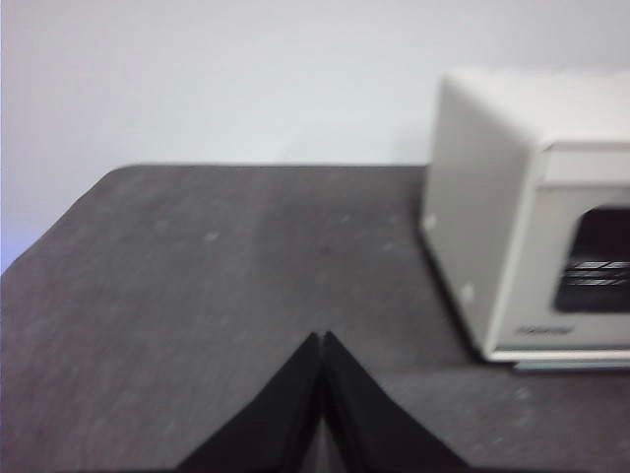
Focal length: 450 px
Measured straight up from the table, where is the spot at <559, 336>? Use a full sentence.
Measured up from the table, the spot at <559, 336> is at 4.6 centimeters.

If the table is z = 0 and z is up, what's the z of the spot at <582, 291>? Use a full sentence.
The spot at <582, 291> is 8.7 centimeters above the table.

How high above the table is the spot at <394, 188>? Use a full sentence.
Relative to the table, the height of the spot at <394, 188> is 0.0 centimeters.

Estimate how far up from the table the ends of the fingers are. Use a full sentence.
To bring its tips level with the table, the hand must descend 19.1 centimeters.

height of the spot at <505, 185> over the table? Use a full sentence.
Relative to the table, the height of the spot at <505, 185> is 16.1 centimeters.

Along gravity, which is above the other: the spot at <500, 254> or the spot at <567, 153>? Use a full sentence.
The one that's higher is the spot at <567, 153>.

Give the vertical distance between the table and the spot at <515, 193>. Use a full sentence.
Measured up from the table, the spot at <515, 193> is at 16.1 centimeters.

